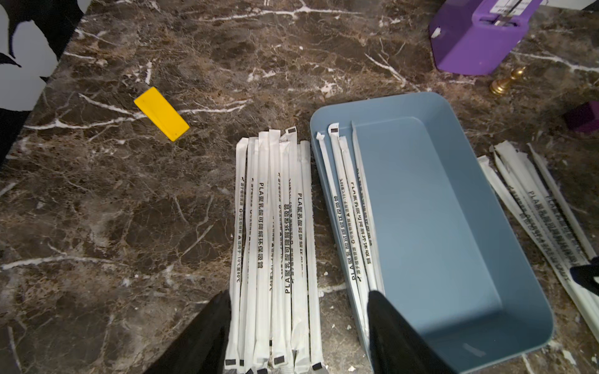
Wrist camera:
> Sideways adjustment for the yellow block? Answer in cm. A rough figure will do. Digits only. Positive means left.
+17
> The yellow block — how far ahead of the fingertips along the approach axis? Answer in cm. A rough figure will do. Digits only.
21
